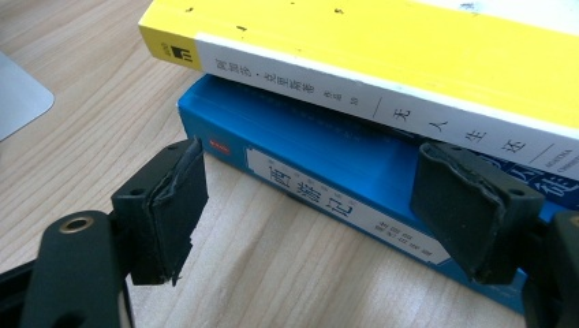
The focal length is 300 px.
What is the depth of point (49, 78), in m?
0.173
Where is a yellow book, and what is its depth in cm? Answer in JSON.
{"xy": [410, 41], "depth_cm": 8.2}
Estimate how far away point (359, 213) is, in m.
0.113
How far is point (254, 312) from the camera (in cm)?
11.3
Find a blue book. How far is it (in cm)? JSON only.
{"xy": [307, 137], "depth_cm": 11.5}
